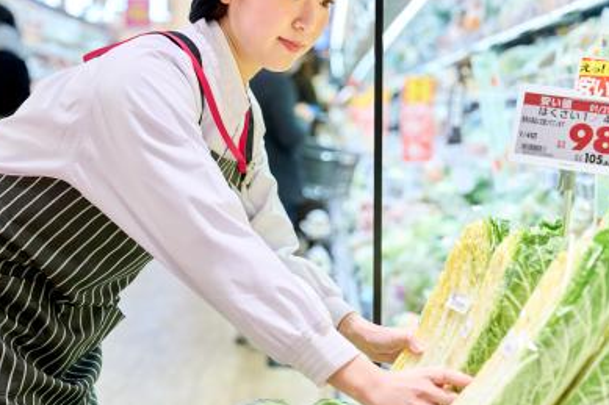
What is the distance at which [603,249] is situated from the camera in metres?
0.95

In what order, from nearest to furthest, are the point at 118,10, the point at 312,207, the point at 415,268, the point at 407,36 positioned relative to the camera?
the point at 415,268
the point at 407,36
the point at 312,207
the point at 118,10

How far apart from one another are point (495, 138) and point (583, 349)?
2841 mm

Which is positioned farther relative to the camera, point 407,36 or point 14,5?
point 14,5

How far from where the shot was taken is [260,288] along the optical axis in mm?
1230

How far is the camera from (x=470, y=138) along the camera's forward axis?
13.9ft

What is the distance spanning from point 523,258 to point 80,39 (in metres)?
13.1

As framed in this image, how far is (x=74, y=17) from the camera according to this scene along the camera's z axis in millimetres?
12944

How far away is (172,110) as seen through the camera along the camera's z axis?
1.36m

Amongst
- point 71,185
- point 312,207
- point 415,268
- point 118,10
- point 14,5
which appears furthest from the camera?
point 118,10

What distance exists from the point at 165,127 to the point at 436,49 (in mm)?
3890

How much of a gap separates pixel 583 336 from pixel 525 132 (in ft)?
1.18

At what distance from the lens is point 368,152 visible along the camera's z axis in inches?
232

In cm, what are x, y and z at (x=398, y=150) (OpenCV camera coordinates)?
(54, -30, 549)

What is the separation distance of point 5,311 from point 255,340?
0.57 meters

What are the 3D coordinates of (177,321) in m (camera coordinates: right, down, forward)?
(-0.88, 0.82, 6.58)

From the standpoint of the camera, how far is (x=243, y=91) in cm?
166

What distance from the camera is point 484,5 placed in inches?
163

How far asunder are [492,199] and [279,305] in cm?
258

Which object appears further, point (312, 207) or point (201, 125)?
point (312, 207)

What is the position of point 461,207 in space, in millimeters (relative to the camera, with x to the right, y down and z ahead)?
(661, 20, 4017)

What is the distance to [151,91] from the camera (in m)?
1.36

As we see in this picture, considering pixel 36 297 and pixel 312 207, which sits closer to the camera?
pixel 36 297
